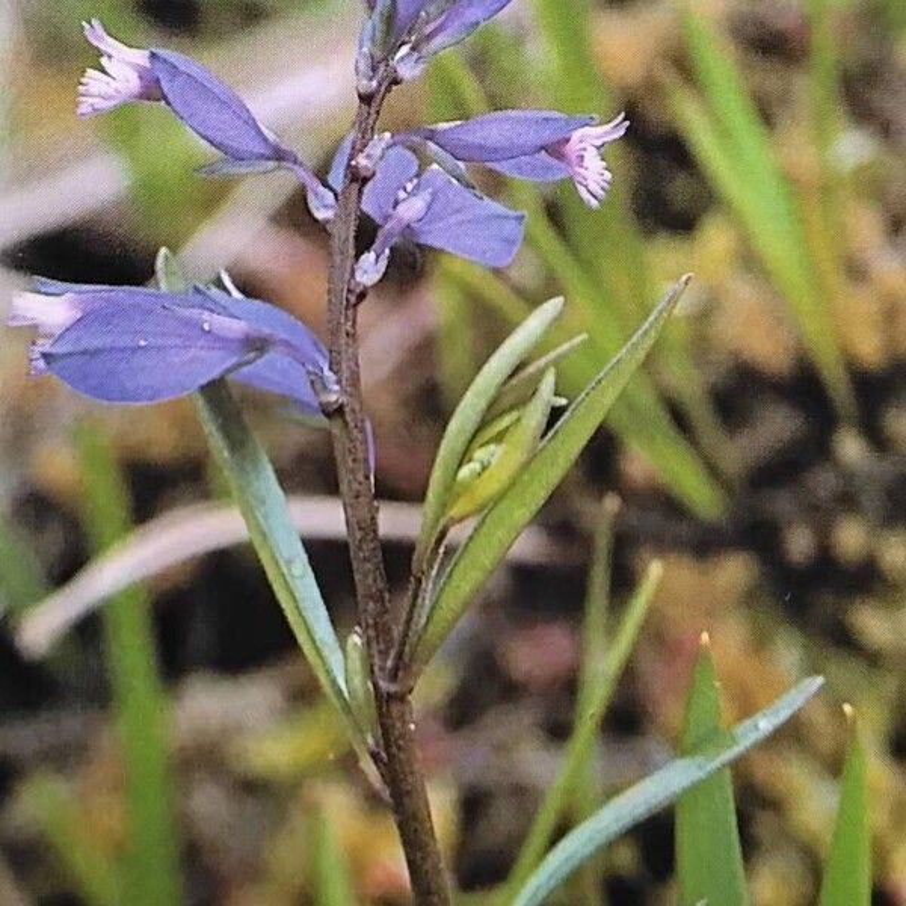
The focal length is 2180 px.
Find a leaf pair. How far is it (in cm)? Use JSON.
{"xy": [527, 477], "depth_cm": 4.7}
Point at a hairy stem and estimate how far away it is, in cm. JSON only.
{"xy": [364, 526], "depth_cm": 4.4}
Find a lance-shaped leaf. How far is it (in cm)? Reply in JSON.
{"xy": [269, 526], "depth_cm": 4.9}
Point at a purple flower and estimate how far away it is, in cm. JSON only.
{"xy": [168, 343], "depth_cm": 4.5}
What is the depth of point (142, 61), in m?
0.045
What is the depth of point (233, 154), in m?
0.046
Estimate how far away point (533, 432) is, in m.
0.047
